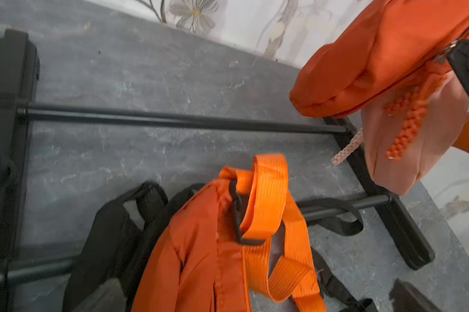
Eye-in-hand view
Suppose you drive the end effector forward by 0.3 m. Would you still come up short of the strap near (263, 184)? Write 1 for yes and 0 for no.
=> 0
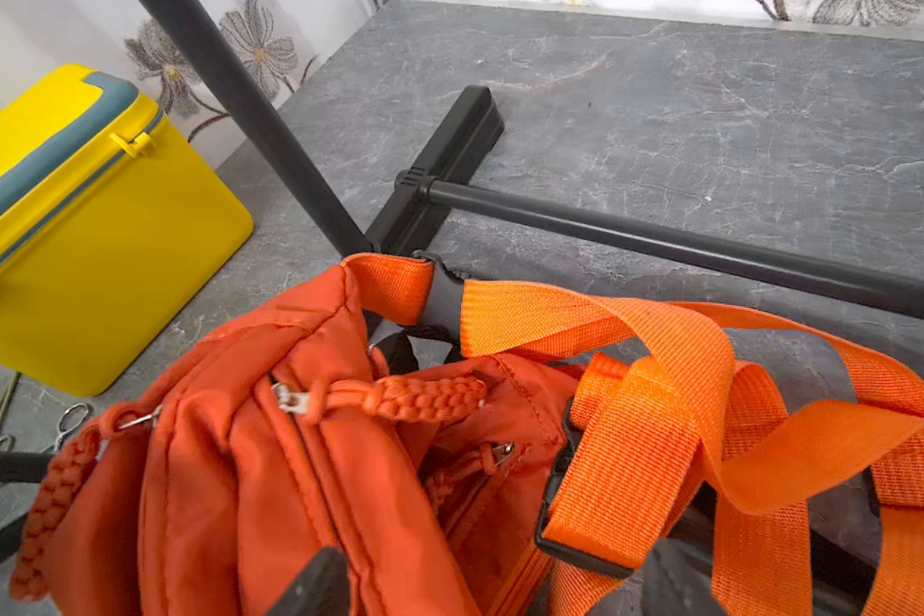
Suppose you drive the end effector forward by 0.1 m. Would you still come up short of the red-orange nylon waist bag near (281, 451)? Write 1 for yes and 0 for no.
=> 0
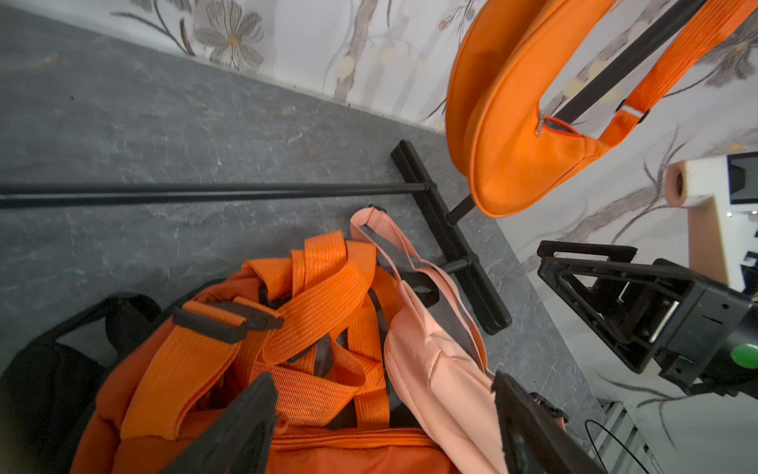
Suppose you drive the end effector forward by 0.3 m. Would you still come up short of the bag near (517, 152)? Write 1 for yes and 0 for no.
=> 0
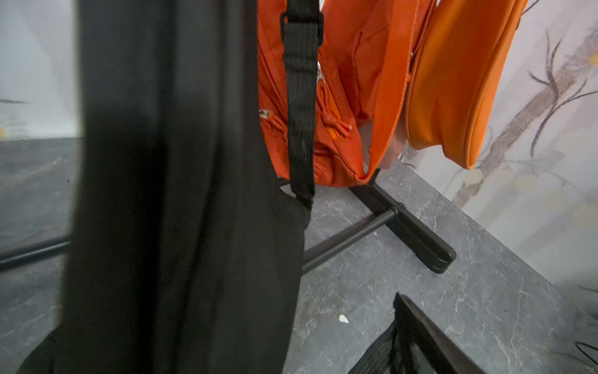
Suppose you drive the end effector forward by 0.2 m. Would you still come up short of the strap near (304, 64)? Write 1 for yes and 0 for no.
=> 0
